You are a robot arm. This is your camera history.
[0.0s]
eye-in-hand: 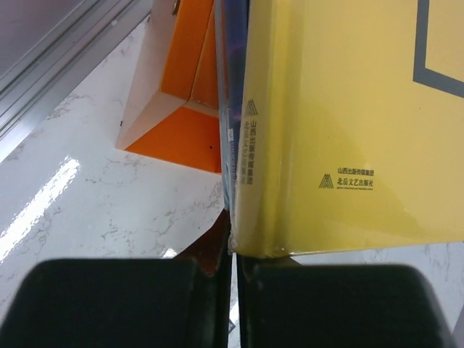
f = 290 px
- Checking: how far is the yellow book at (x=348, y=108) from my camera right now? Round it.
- 4 inches
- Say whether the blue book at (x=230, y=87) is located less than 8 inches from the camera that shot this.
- yep
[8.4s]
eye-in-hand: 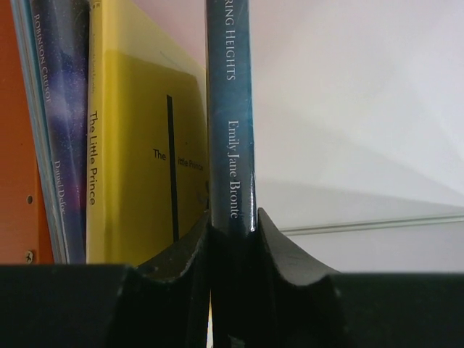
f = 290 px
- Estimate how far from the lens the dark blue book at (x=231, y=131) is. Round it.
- 5 inches
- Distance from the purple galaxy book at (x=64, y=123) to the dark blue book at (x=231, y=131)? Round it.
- 4 inches
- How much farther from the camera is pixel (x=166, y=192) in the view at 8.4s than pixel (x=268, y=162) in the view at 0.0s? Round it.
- 4 inches
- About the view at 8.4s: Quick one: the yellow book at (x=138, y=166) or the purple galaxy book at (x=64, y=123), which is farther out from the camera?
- the yellow book
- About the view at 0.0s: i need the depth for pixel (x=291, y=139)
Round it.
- 3 inches
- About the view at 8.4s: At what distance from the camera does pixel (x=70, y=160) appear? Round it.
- 6 inches
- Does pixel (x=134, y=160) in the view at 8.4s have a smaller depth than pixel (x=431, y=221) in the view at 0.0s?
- nope
